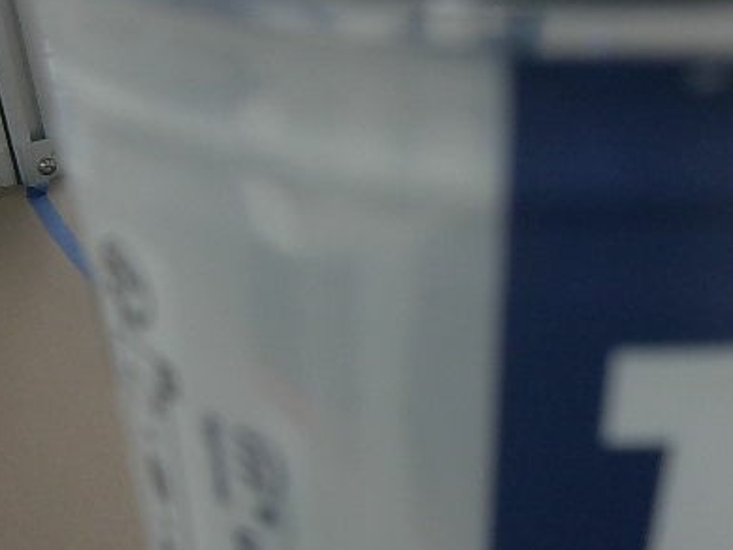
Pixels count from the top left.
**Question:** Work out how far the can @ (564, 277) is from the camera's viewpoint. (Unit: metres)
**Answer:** 0.148 meters.

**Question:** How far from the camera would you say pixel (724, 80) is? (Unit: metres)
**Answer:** 0.160 meters.

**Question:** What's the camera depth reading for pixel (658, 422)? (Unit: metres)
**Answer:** 0.153 meters.

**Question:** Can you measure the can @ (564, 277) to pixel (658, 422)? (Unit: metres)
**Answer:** 0.032 meters.

